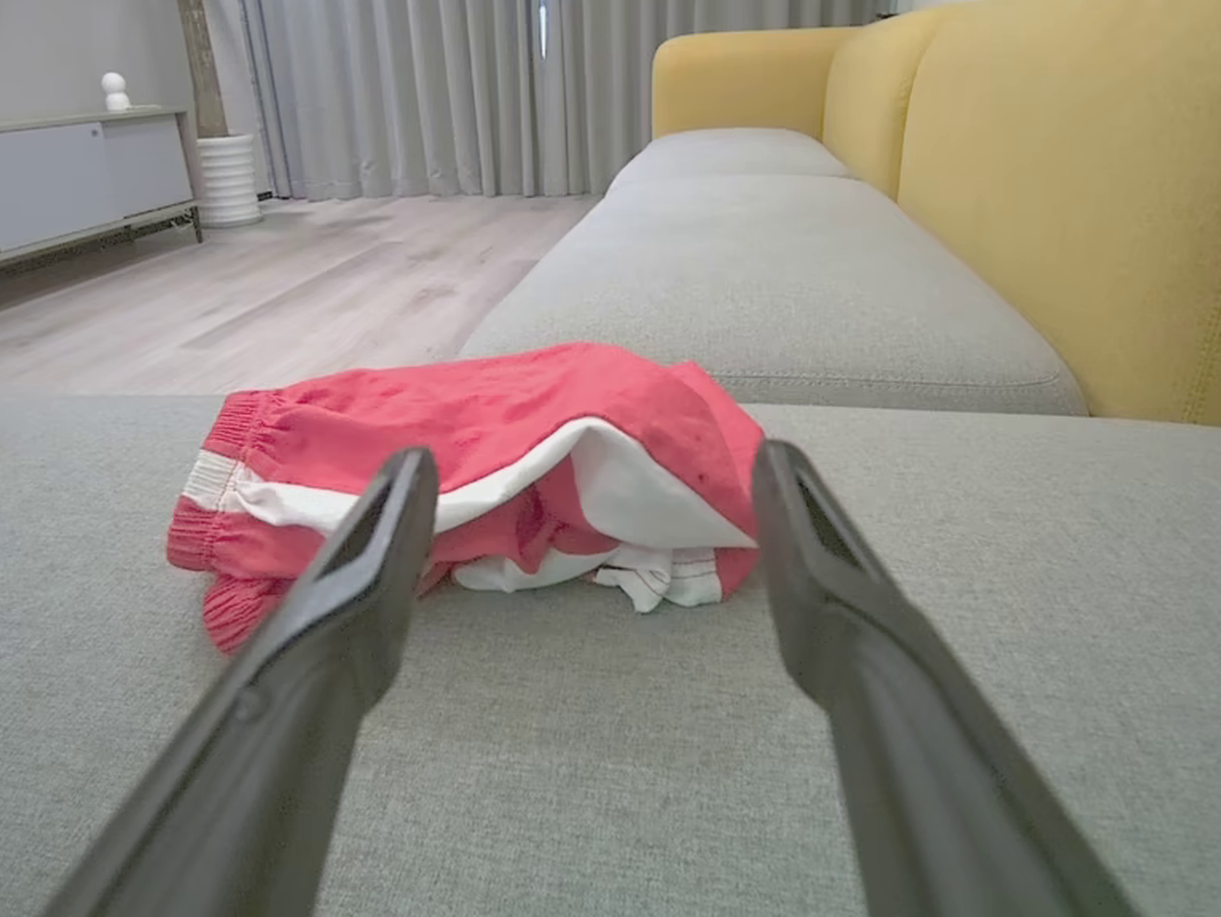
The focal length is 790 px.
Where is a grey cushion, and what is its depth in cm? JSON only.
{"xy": [769, 276], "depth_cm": 79.1}
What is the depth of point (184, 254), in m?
2.850
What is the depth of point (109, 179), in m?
2.550
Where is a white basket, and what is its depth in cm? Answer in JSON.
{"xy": [231, 209], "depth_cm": 330.9}
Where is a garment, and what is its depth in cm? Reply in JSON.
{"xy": [592, 444], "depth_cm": 25.0}
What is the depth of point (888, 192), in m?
1.635
